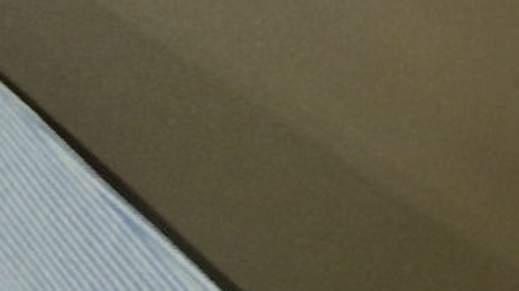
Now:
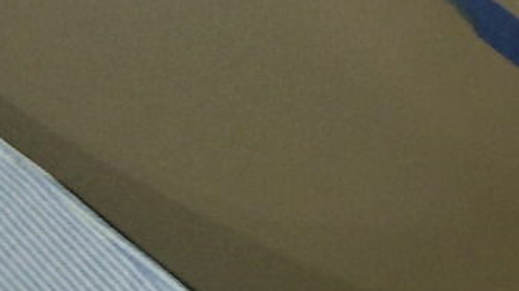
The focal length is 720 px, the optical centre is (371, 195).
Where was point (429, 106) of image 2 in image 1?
[477, 22]
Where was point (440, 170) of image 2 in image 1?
[487, 87]
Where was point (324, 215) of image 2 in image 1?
[369, 131]
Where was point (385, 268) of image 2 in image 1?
[429, 185]
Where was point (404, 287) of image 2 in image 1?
[448, 204]
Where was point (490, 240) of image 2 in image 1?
out of view
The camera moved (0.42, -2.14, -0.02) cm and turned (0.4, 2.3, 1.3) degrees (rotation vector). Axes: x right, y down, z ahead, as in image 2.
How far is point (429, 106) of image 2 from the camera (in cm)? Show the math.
Match in image 1: (477, 22)
Lens distortion: small
With the camera's turn undone = (477, 22) rotated by (-0.4, -2.3, -1.3) degrees = (444, 26)
Parallax in y = 26 - 106 = -80 px
Pixels from centre = 26 - 195 = -169 px
Depth = (focal length × move down - pixels from centre × move ahead) / parallax = (720 × (-2.14) - (-169) × (-0.02)) / (-80) = (-1540.8 - 3.38) / (-80) = -1544.18 / (-80) = 19.3 cm
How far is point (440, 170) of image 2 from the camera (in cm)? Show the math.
Match in image 1: (487, 87)
Lens distortion: small
With the camera's turn undone = (487, 87) rotated by (-0.4, -2.3, -1.3) degrees = (455, 90)
Parallax in y = 90 - 170 = -80 px
Pixels from centre = 90 - 195 = -105 px
Depth = (focal length × move down - pixels from centre × move ahead) / parallax = (720 × (-2.14) - (-105) × (-0.02)) / (-80) = (-1540.8 - 2.1) / (-80) = -1542.9 / (-80) = 19.3 cm
